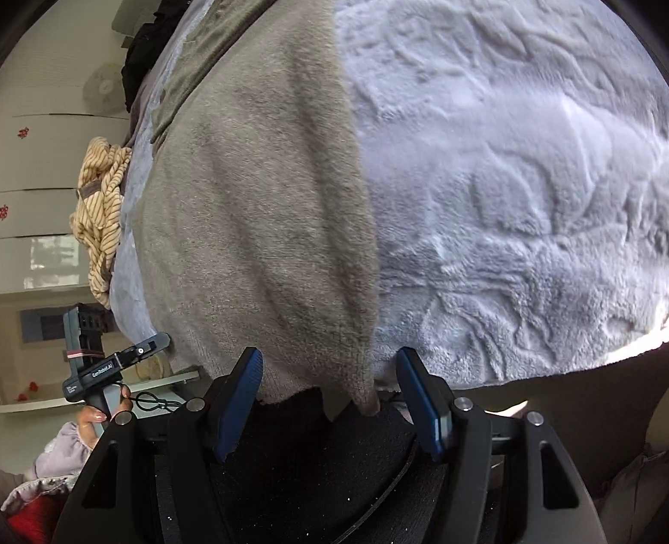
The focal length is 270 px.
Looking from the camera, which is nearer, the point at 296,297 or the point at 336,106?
the point at 336,106

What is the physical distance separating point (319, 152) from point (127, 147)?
3.534 feet

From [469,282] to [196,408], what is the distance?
0.100 metres

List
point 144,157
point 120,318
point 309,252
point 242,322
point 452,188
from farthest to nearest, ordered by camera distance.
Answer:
point 120,318, point 144,157, point 242,322, point 309,252, point 452,188

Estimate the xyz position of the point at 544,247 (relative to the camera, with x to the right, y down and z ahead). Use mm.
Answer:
(65, -9, 63)

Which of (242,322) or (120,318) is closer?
(242,322)

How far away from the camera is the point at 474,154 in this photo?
6.5cm

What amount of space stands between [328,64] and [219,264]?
4.40 inches

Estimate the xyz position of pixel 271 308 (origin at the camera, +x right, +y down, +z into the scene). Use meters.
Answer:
(-0.029, 0.017, 0.121)

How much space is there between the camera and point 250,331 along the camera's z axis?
5.39 inches

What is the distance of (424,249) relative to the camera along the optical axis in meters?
0.086

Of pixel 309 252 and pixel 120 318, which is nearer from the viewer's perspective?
pixel 309 252

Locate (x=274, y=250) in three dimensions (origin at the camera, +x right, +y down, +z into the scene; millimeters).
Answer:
(-25, -9, 108)

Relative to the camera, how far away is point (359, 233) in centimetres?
8.6

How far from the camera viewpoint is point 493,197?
67mm

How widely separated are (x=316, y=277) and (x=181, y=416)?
0.228ft

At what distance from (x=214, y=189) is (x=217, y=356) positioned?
0.116 meters

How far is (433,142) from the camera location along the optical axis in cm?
7.0

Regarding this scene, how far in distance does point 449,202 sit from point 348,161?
35 millimetres

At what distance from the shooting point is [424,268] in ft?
0.291

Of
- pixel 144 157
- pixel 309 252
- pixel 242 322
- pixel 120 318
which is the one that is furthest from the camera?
pixel 120 318

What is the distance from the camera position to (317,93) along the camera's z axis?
0.076 metres

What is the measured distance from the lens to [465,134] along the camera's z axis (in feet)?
0.211
